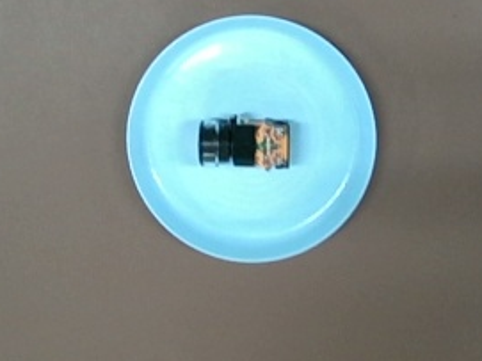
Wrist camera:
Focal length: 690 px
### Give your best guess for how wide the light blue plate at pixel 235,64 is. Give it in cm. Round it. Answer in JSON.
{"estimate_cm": 19}

